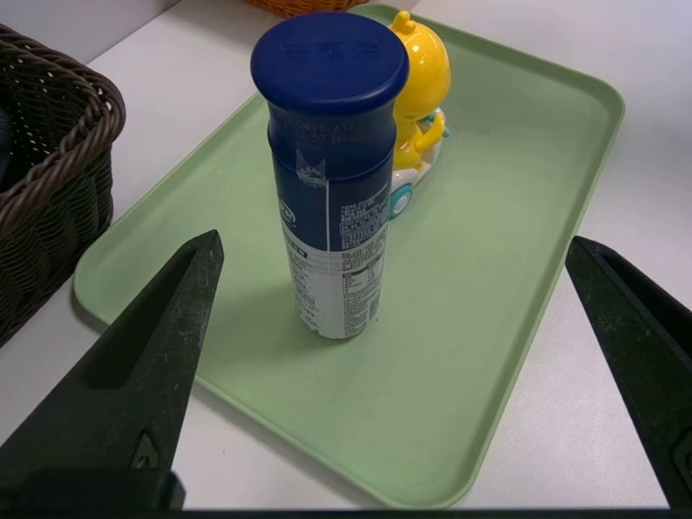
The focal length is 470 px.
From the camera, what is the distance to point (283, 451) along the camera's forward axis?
0.815 feet

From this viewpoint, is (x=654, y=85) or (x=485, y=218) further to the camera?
(x=654, y=85)

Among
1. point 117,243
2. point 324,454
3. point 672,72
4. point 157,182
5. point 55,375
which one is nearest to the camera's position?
point 324,454

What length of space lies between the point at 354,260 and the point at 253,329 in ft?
0.356

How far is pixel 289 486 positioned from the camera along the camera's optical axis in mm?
239

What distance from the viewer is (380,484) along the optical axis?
0.237 meters

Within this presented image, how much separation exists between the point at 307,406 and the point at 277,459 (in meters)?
0.031

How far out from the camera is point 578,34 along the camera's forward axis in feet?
1.468

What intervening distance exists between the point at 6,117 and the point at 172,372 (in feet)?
0.956

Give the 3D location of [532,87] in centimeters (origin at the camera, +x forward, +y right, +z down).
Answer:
(40.4, 16.4, -15.1)

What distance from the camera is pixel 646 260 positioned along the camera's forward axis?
1.017 ft

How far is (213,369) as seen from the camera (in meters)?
0.270

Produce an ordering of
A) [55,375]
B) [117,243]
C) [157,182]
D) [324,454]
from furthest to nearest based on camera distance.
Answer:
[157,182] → [117,243] → [55,375] → [324,454]

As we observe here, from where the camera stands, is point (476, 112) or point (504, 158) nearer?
point (504, 158)

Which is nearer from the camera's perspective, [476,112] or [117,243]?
[117,243]

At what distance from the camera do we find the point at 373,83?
0.135m

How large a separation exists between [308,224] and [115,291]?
0.177 m

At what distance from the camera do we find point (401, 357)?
10.77 inches

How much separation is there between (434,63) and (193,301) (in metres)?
0.209

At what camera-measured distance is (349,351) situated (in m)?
0.275

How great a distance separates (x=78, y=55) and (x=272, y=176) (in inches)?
8.94

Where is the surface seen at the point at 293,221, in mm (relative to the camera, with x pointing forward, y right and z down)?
(187, -21, -15)

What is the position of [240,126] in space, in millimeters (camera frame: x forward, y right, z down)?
(374, -84, -106)
